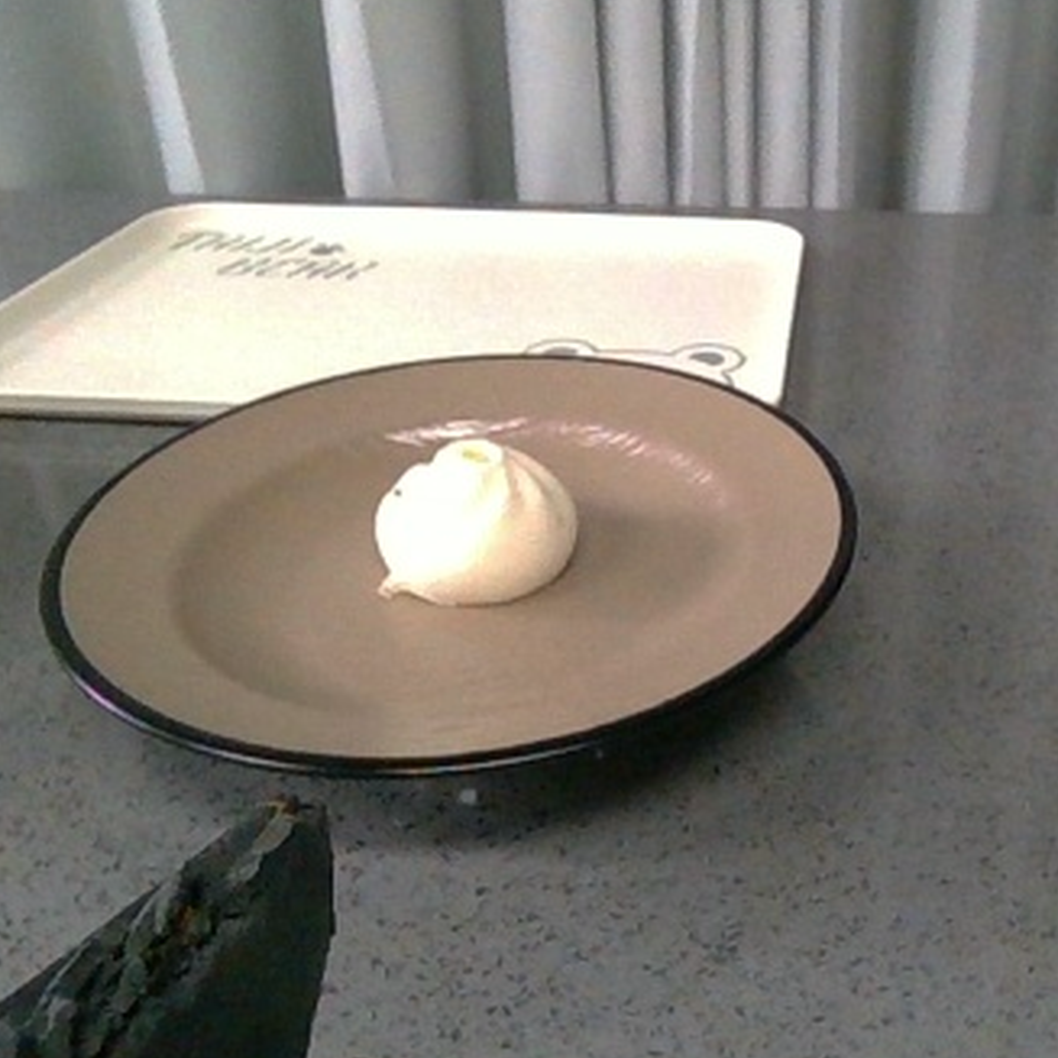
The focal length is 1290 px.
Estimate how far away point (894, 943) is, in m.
0.295
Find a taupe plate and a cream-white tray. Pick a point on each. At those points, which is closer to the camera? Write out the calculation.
Taupe plate: pixel (215, 609), depth ≈ 36.0 cm
Cream-white tray: pixel (208, 305), depth ≈ 65.1 cm
Compare the depths: 36.0 < 65.1
Answer: taupe plate
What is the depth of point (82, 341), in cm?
61.1
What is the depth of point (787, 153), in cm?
78.8
